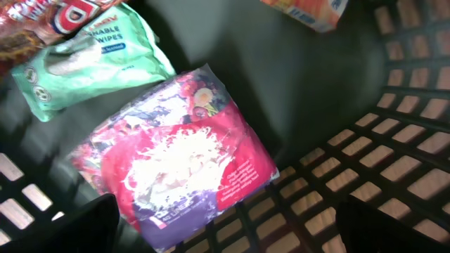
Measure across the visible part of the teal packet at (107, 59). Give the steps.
Physical span ≈ 12.0 cm
Endpoints: (28, 104), (154, 34)
Span in pixels = √((154 - 28)² + (104 - 34)²) = 144 px
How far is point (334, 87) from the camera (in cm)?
23.9
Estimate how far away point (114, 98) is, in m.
0.213
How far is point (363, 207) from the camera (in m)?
0.078
